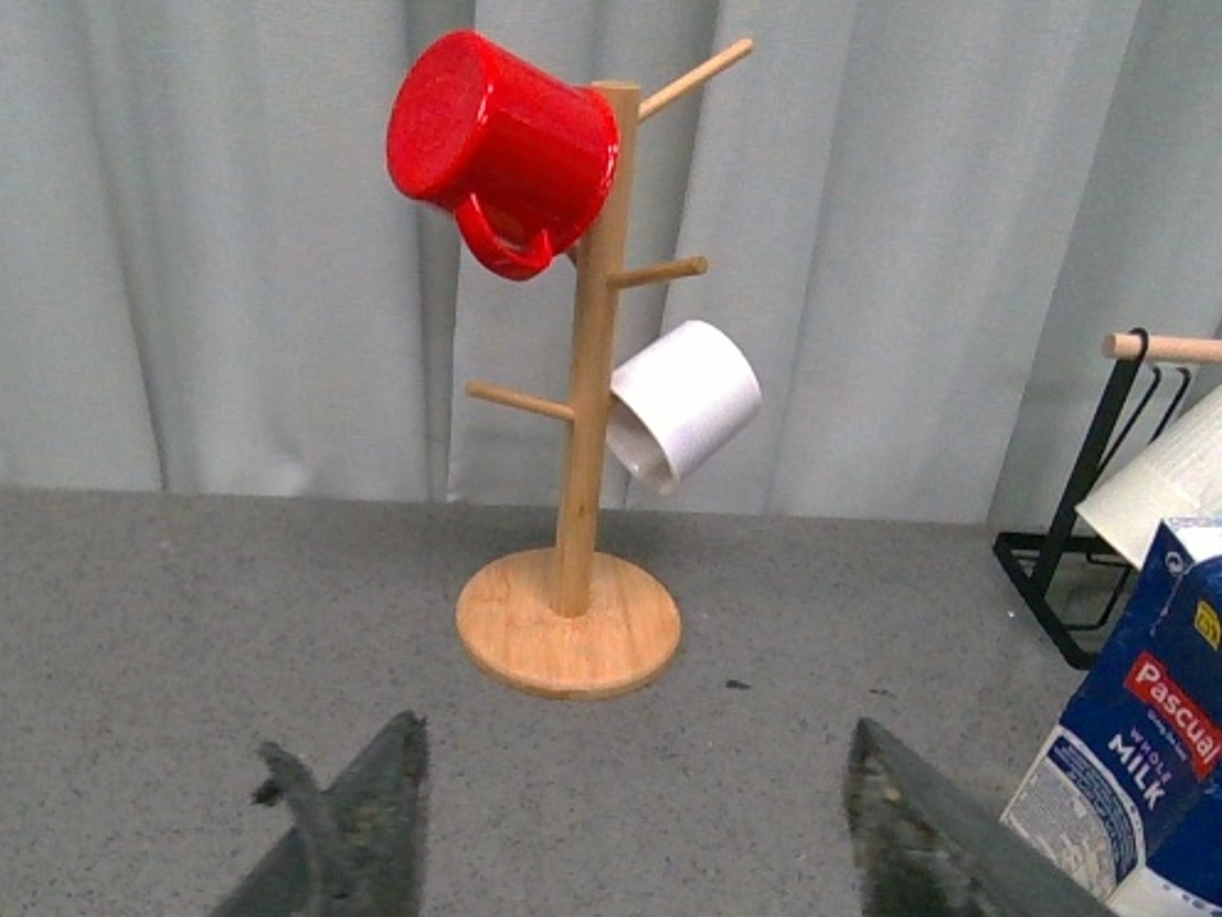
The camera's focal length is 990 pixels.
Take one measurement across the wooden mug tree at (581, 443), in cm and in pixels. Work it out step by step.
Physical span ≈ 29.2 cm
Edges: (550, 693), (626, 84)
Span in the image = sqrt((626 - 550)^2 + (693 - 84)^2) = 614 px
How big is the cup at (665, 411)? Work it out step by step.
Physical span ≈ 9.1 cm
Edges: (617, 457), (736, 346)
Span in the image = sqrt((736 - 617)^2 + (457 - 346)^2) = 163 px
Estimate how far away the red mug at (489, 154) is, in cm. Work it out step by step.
Physical span ≈ 9.1 cm
Edges: (395, 109), (599, 207)
Span in the image = sqrt((599 - 395)^2 + (207 - 109)^2) = 226 px
Depth = focal length * physical span / span in the image = 990 * 9.1 / 226 = 39.9 cm
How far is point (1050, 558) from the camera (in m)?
0.603
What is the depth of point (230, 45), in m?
0.527
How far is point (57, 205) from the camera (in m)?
0.571
